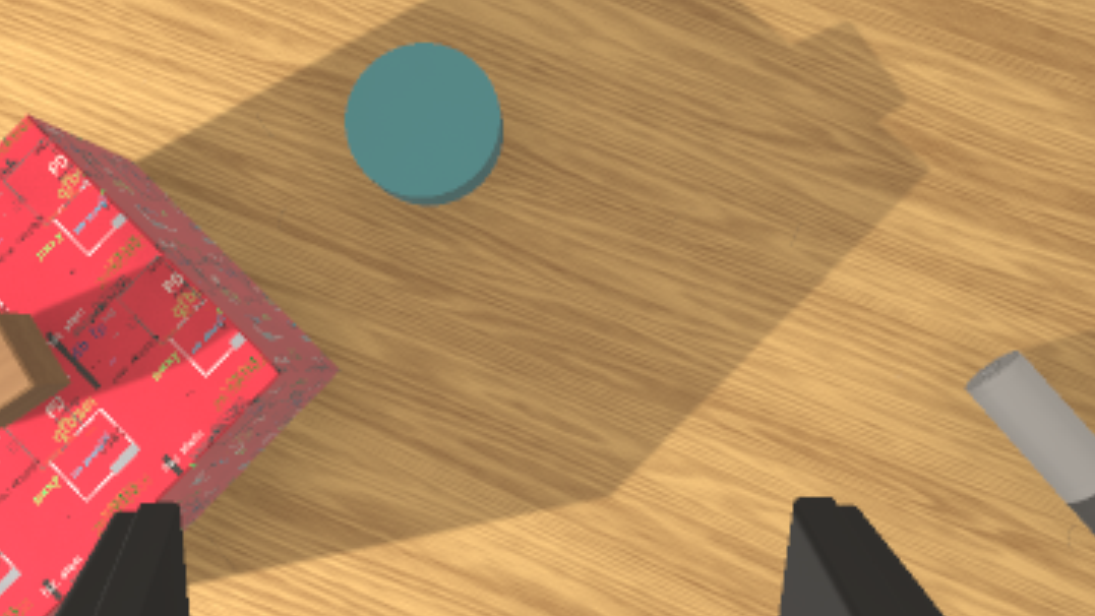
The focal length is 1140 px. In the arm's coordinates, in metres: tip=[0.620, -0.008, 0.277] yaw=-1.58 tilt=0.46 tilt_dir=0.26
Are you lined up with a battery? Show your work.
Battery: at (1069, 455)
Going straight down, the gripper lands at: (535, 439)
Error right in the picture ≈ 0.171 m
Error up in the picture ≈ -0.004 m
Picture right, in the arm's axes = (cos(yaw), sin(yaw)) = (cos(-1.58), sin(-1.58)) = (-0.009, -1.000)
Picture up, in the arm's axes = (-sin(yaw), cos(yaw)) = (1.000, -0.009)
Move = error right × picture right + error up × picture up = 0.171 × (-0.009, -1.000) + (-0.004) × (1.000, -0.009) = (-0.006, -0.171) m
New position = tip + move = (0.620, -0.008) + (-0.006, -0.171) = (0.614, -0.179) m
Length of the move = √((-0.006)² + (-0.171)²) = 0.171 m
Lined up (within 0.02 m)? 0.171 ≥ 0.02, so no
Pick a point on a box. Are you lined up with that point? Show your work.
Box: at (120, 343)
Going straight down, the gripper lands at: (535, 439)
Error right in the picture ≈ -0.120 m
Error up in the picture ≈ 0.035 m
Picture right, in the arm's axes = (cos(yaw), sin(yaw)) = (cos(-1.58), sin(-1.58)) = (-0.009, -1.000)
Picture up, in the arm's axes = (-sin(yaw), cos(yaw)) = (1.000, -0.009)
Move = error right × picture right + error up × picture up = -0.120 × (-0.009, -1.000) + 0.035 × (1.000, -0.009) = (0.036, 0.120) m
New position = tip + move = (0.620, -0.008) + (0.036, 0.120) = (0.656, 0.112) m
Length of the move = √(0.036² + 0.120²) = 0.125 m
Lined up (within 0.02 m)? 0.125 ≥ 0.02, so no
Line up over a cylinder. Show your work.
Cylinder: at (425, 123)
Going straight down, the gripper lands at: (535, 439)
Error right in the picture ≈ -0.036 m
Error up in the picture ≈ 0.112 m
Picture right, in the arm's axes = (cos(yaw), sin(yaw)) = (cos(-1.58), sin(-1.58)) = (-0.009, -1.000)
Picture up, in the arm's axes = (-sin(yaw), cos(yaw)) = (1.000, -0.009)
Move = error right × picture right + error up × picture up = -0.036 × (-0.009, -1.000) + 0.112 × (1.000, -0.009) = (0.112, 0.035) m
New position = tip + move = (0.620, -0.008) + (0.112, 0.035) = (0.732, 0.027) m
Length of the move = √(0.112² + 0.035²) = 0.117 m
Lined up to begin with (within 0.02 m)? 0.117 ≥ 0.02, so no
